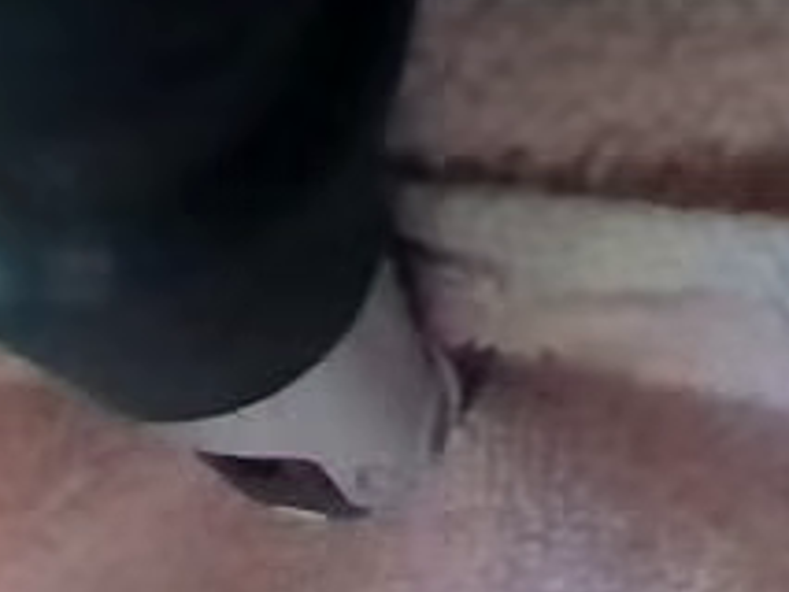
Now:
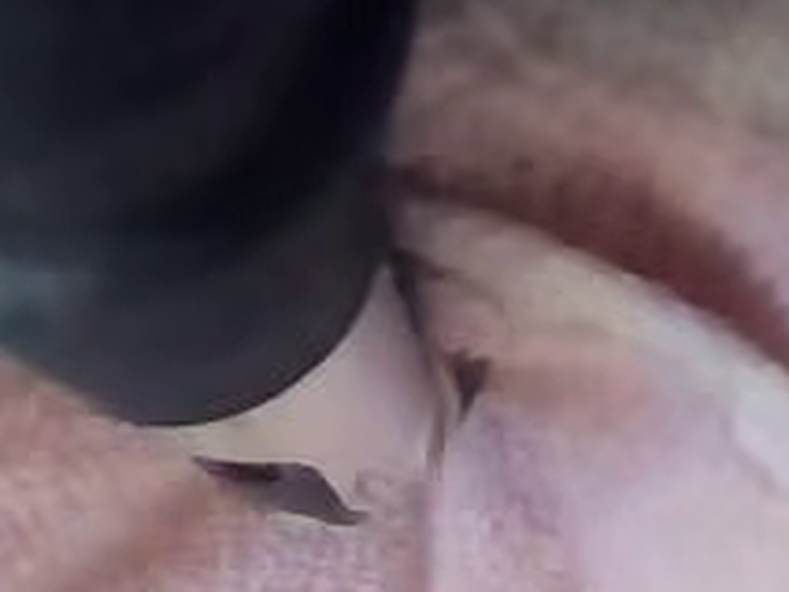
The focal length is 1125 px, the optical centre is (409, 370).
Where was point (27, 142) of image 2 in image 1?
on the gripper
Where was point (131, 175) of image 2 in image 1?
on the gripper
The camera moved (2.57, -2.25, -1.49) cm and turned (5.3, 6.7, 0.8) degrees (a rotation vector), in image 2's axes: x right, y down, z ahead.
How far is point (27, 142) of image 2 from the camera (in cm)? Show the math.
Match in image 1: it moves with the camera, so can't triangulate
Estimated depth ≈ 5.9 cm
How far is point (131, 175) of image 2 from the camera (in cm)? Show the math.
Match in image 1: it moves with the camera, so can't triangulate
Estimated depth ≈ 6.5 cm
